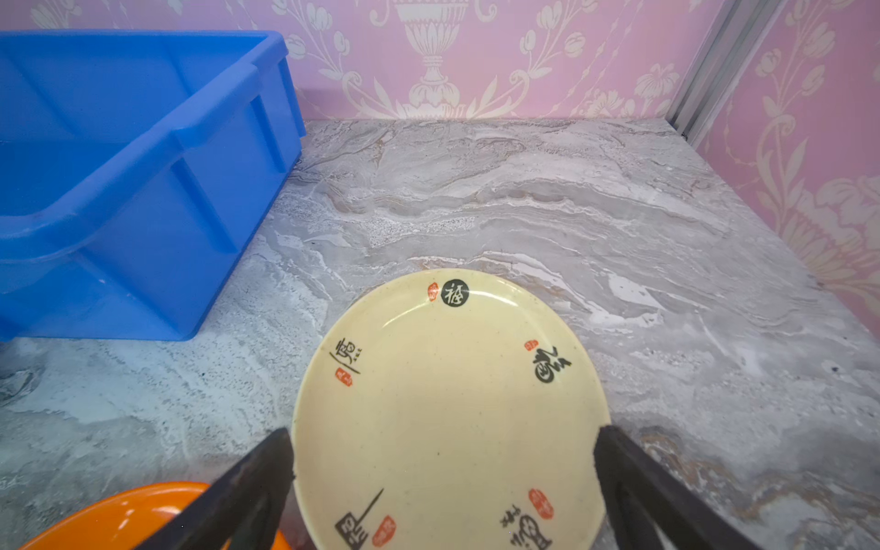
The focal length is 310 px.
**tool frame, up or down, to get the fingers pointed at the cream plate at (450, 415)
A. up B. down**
B

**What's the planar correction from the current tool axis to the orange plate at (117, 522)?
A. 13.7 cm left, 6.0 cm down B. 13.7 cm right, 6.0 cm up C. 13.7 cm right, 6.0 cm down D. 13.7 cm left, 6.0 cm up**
A

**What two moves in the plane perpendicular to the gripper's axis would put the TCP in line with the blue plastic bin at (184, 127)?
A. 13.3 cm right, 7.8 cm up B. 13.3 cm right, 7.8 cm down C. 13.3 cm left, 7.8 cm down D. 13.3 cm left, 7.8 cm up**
D

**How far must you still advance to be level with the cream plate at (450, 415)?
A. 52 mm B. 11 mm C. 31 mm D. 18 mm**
A

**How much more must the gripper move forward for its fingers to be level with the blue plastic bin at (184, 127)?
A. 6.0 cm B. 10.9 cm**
B

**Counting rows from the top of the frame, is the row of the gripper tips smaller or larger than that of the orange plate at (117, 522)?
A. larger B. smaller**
B

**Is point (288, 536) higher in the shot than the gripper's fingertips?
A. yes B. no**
B

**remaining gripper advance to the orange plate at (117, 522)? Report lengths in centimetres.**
0.9 cm

